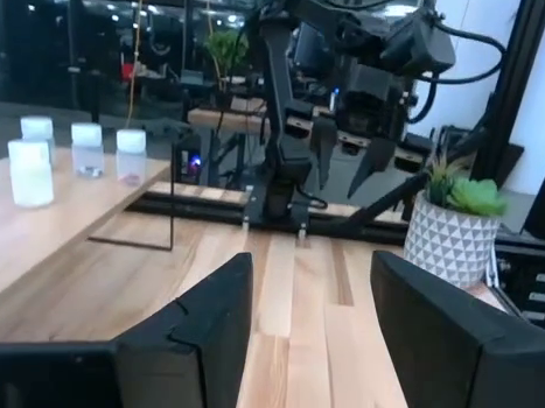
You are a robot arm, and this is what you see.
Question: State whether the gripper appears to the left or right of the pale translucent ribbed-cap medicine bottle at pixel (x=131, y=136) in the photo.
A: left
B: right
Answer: B

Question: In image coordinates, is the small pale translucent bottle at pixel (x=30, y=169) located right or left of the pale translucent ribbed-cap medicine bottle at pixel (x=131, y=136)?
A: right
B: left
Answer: B

